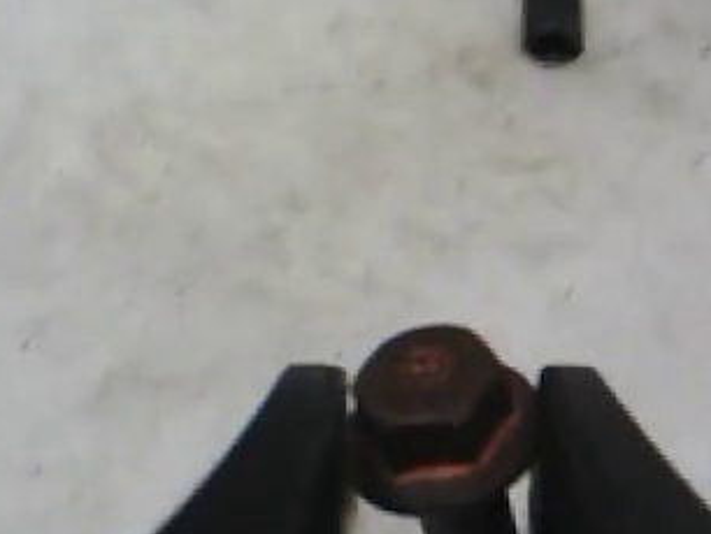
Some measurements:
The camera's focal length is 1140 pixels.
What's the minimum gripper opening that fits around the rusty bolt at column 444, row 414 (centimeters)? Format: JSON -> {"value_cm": 1.7}
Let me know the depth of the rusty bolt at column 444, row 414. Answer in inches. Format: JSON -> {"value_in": 4.2}
